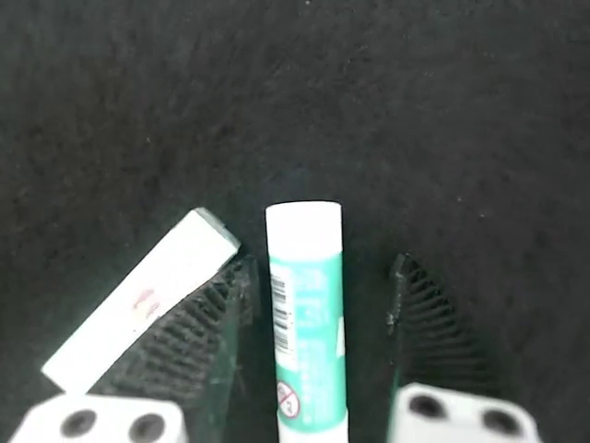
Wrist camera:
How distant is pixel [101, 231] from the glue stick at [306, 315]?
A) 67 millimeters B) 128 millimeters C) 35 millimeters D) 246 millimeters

A

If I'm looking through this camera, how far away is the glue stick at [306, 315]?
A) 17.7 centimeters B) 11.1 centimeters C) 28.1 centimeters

B

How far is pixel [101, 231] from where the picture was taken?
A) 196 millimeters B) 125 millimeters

B

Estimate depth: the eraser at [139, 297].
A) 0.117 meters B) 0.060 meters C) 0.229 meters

A

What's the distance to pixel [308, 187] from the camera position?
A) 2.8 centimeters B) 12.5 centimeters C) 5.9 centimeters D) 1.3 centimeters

B

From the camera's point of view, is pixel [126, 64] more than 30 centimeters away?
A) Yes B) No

B

